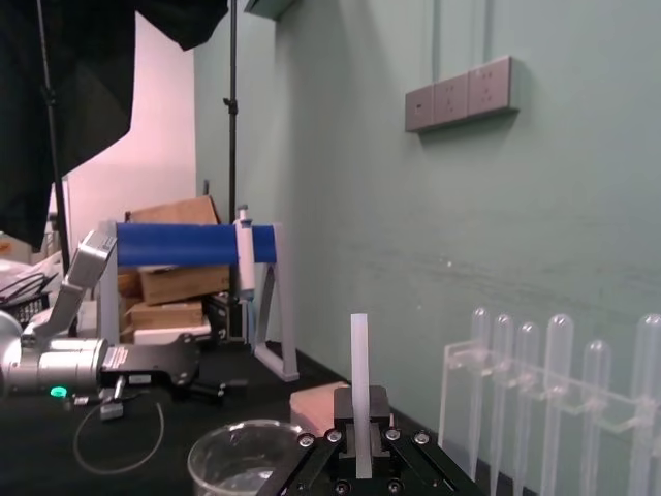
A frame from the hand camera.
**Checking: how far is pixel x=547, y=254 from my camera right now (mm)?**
683 mm

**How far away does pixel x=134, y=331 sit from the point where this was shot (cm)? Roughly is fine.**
168 cm

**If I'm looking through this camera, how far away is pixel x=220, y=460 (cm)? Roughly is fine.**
31 cm

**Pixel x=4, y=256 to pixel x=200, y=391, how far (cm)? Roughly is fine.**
171 cm

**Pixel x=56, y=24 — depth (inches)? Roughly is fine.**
43 in

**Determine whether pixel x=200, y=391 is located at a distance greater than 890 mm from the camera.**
no

